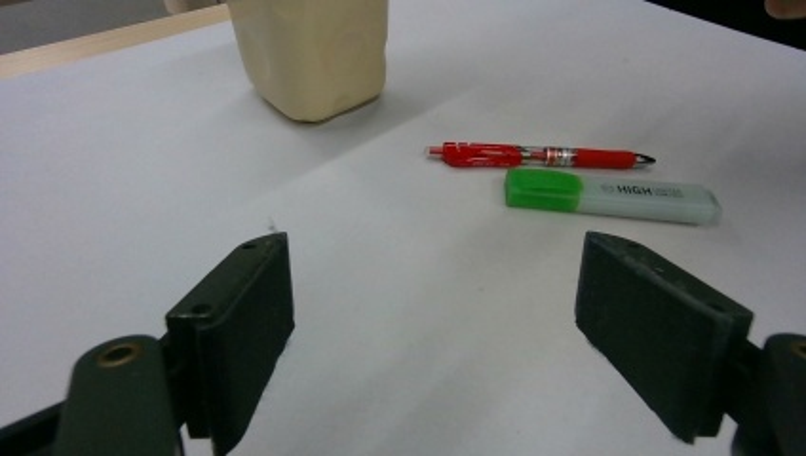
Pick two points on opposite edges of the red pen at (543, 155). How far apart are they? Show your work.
Actual span ≈ 14.3 cm
Endpoints: (430, 154), (649, 157)
Apparent span = sqrt((649 - 430)^2 + (157 - 154)^2) = 219 px
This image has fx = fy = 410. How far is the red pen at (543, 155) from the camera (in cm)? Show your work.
Depth = focal length * actual span / apparent span = 410 * 14.3 / 219 = 26.8 cm
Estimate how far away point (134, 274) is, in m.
0.200
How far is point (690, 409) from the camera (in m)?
0.071
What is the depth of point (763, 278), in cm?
21.7
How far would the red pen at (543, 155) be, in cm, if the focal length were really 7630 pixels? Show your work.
Depth = focal length * actual span / apparent span = 7630 * 14.3 / 219 = 498.2 cm
